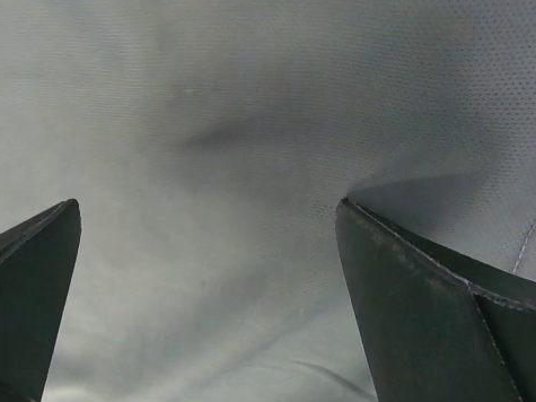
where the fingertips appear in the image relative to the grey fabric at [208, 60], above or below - below
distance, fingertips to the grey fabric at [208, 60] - 5.0cm
